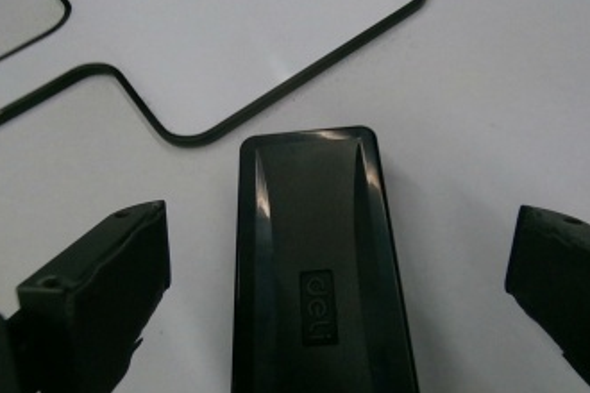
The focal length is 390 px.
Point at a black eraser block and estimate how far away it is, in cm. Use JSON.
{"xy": [320, 338], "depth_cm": 10.4}
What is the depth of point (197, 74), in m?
0.188
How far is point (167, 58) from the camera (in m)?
0.195
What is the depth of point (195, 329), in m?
0.136
